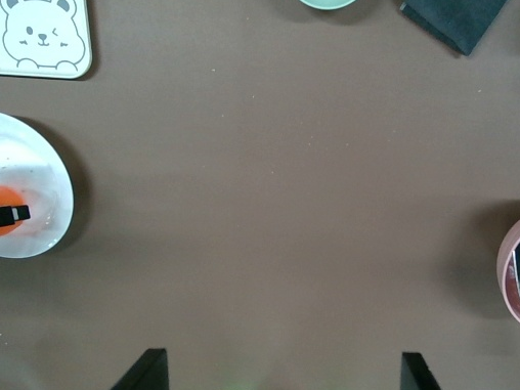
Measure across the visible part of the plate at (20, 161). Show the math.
Real size ~ 20.3 cm
Opposite edges: (28, 126), (28, 256)
Size in pixels = 256 - 126 = 130 px
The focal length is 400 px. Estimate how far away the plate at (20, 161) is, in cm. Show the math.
Depth = focal length * real size / size in pixels = 400 * 20.3 / 130 = 62.5 cm
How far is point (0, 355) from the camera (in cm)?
71.4
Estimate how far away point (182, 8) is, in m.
0.535
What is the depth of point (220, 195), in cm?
61.0
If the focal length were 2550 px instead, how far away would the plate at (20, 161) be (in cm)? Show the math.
Depth = focal length * real size / size in pixels = 2550 * 20.3 / 130 = 398.2 cm
